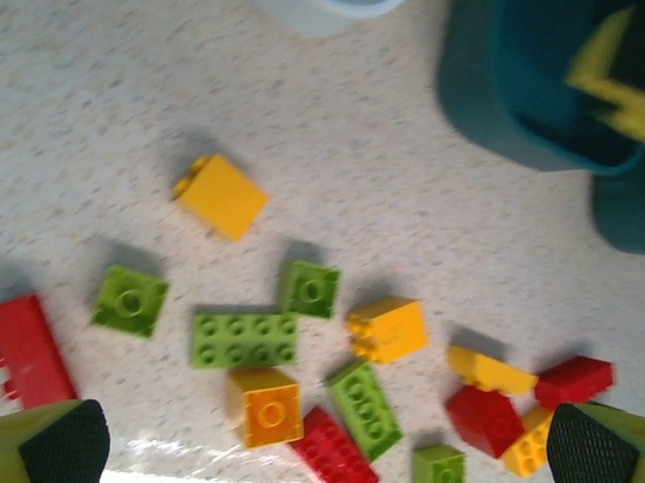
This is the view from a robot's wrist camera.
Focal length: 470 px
Operator: Which lateral direction should the end effector move to line up with the yellow lego at x=215, y=190?
Robot: Left.
Operator: Is the yellow brick at x=484, y=372 farther right than the robot hand? True or false?
Robot: True.
Operator: in the photo, does the white tub at x=316, y=1 have to go down or up to get to the small green brick at x=359, y=398?
Robot: Down.
Operator: If you use the small green brick at x=359, y=398 as a reference, is the yellow brick at x=484, y=372 on the left or the right in the photo?
Robot: Right.
Operator: Seen in the photo, is the yellow brick at x=484, y=372 positioned left or right of the white tub at x=316, y=1?
Robot: Right.
Operator: In the displayed image, does the yellow lego at x=215, y=190 lie down or up relative to the white tub at x=316, y=1?
Robot: Down.
Operator: Does a forward translation of 0.09 m carry the gripper's fingertips past the point level with the yellow lego at x=215, y=190? True or false?
Robot: False.
